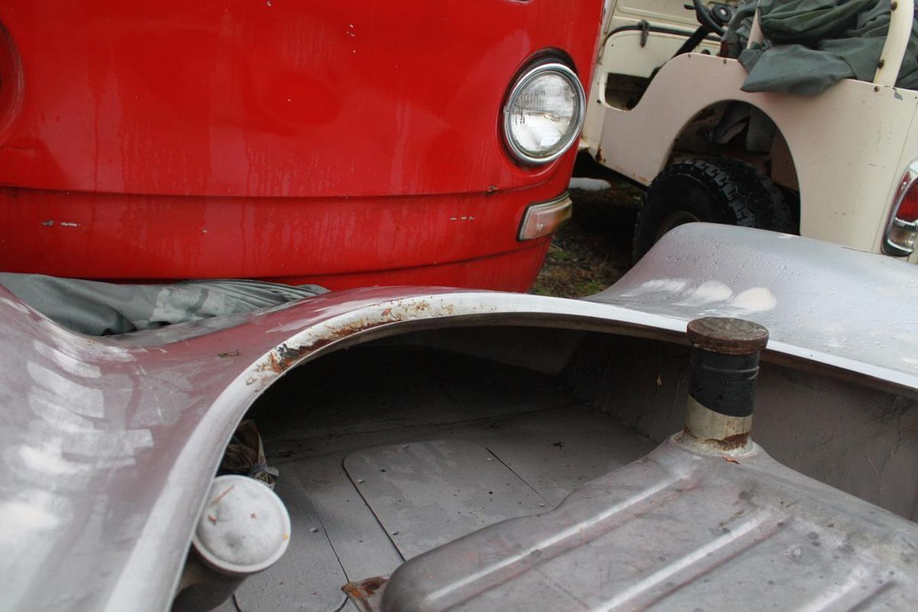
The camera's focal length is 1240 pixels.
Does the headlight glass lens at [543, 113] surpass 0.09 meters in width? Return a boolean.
true
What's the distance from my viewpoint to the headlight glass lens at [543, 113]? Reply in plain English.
Roughly 2.24 meters.
